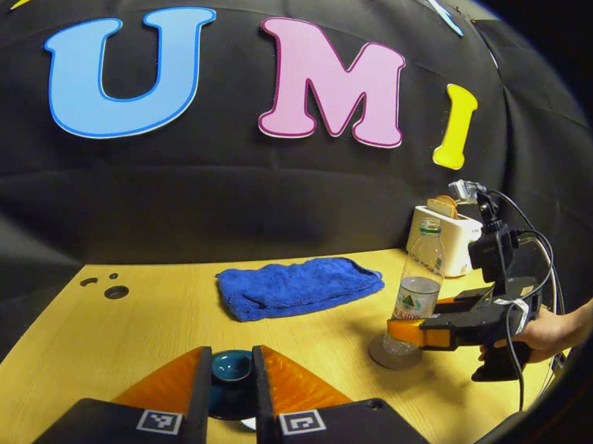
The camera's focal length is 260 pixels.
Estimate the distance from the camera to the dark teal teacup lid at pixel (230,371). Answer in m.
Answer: 0.110
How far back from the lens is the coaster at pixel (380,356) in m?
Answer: 0.321
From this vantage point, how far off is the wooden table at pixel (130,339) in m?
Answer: 0.289
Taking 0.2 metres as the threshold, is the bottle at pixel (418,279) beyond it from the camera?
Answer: yes
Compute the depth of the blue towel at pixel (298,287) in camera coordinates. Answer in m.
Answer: 0.465
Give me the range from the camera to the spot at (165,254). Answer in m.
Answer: 0.511
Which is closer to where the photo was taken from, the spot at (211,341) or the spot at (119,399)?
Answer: spot at (119,399)
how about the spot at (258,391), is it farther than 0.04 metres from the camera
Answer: yes
